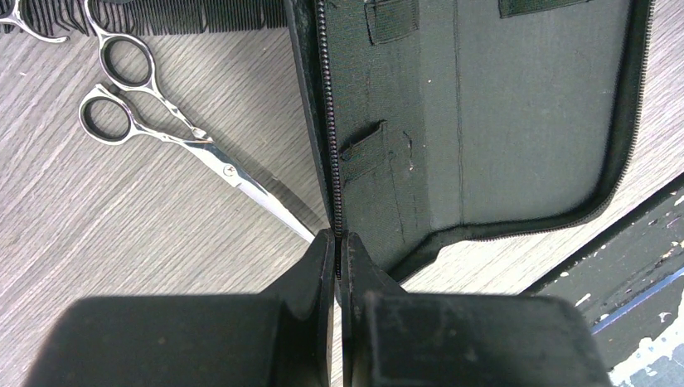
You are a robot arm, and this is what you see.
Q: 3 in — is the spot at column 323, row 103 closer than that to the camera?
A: no
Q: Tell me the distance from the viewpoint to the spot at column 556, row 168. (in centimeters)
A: approx. 20.6 cm
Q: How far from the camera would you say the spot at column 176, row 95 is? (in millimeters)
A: approx. 179 mm
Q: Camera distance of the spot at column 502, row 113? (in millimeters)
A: approx. 193 mm
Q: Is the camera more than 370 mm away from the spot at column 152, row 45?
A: no
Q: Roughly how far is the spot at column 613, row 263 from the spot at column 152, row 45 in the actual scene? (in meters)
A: approx. 0.313 m
